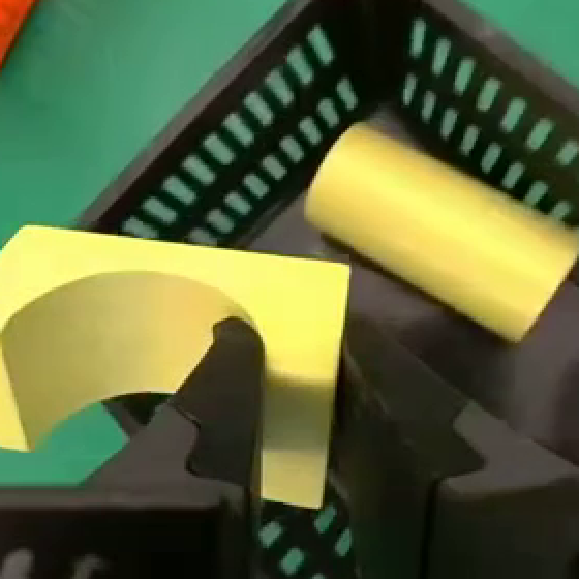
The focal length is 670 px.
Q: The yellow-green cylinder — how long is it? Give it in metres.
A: 0.059 m
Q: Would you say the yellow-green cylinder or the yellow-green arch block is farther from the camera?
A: The yellow-green cylinder
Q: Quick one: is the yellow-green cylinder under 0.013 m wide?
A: No
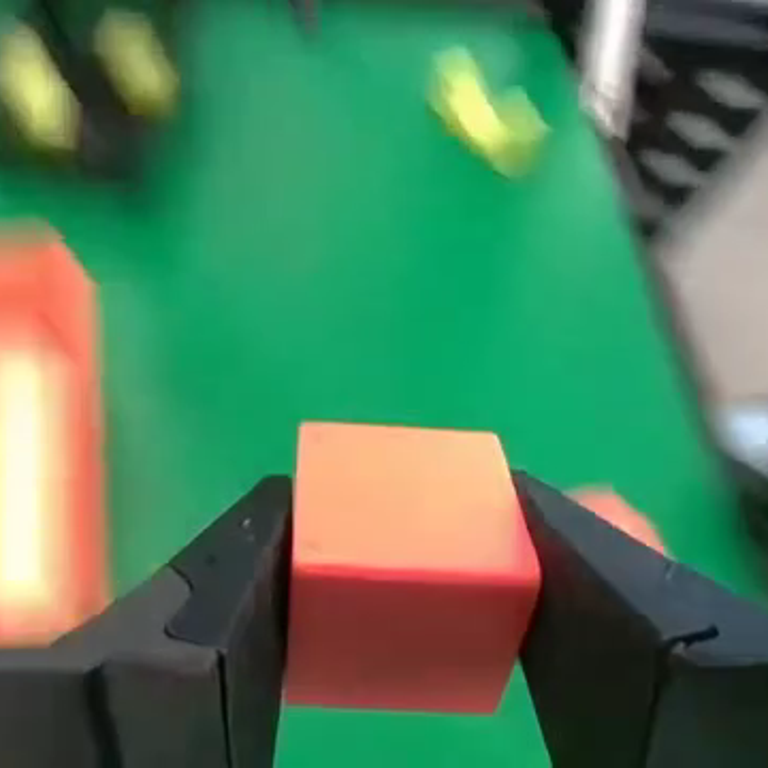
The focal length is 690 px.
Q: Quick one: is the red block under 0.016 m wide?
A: No
